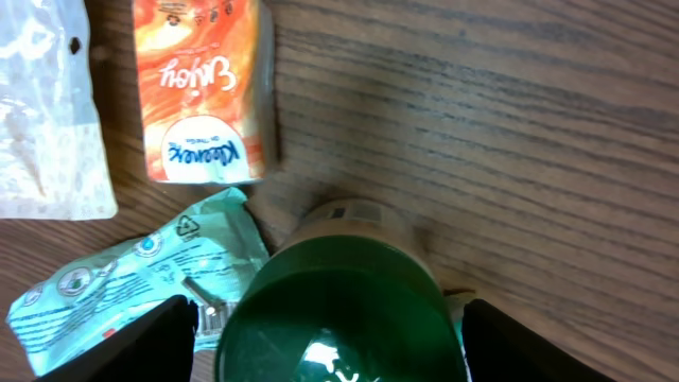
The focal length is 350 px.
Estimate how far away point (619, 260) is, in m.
0.16
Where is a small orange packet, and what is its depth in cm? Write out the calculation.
Location: (204, 38)
Edges: (139, 92), (271, 91)
Apparent size = sqrt((271 - 139)^2 + (92 - 91)^2) = 132 px
Real size ≈ 5.3 cm
Depth = focal length * real size / apparent size = 350 * 5.3 / 132 = 14.1 cm
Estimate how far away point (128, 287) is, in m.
0.15
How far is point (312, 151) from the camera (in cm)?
16.3
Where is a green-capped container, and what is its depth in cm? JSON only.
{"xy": [341, 319], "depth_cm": 7.9}
